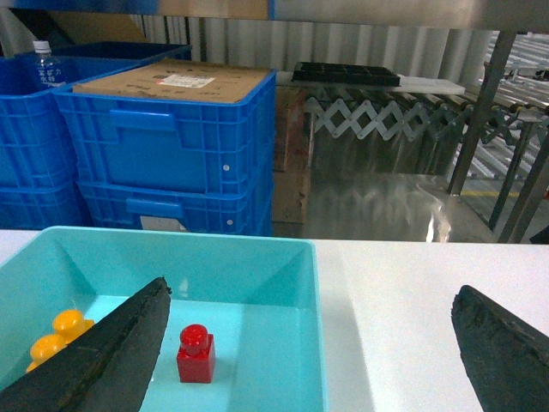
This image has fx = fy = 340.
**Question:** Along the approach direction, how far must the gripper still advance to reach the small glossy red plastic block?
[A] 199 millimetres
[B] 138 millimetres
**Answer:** B

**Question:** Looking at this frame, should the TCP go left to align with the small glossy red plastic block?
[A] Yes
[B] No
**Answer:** A

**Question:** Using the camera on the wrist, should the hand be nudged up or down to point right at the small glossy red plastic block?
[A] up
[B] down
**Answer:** B

